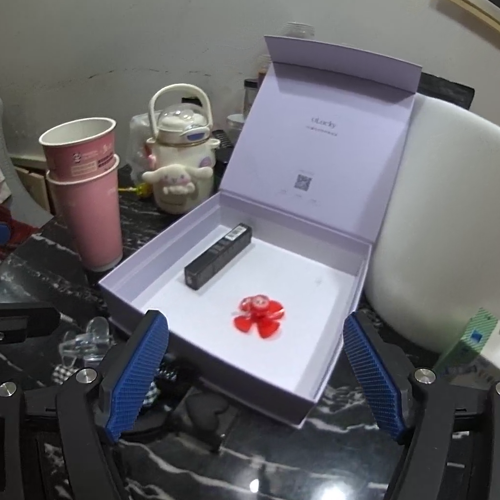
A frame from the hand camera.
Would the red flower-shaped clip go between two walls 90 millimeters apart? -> Yes.
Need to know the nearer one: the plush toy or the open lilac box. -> open lilac box
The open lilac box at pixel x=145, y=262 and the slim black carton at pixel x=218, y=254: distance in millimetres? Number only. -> 88
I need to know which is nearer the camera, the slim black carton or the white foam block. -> white foam block
